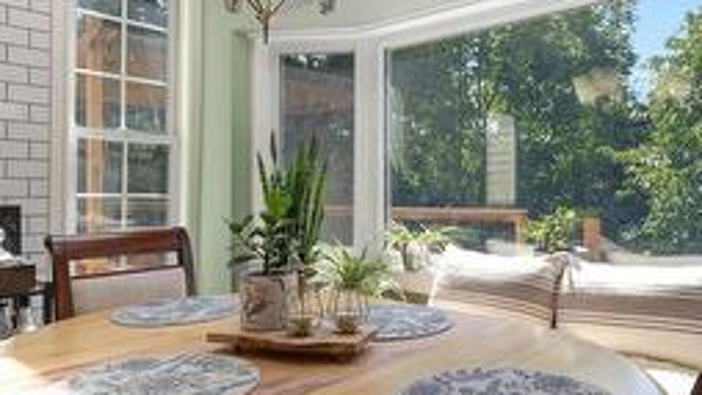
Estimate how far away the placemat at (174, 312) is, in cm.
164.6
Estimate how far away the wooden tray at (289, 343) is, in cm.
126.3
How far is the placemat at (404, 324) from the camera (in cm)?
157.2
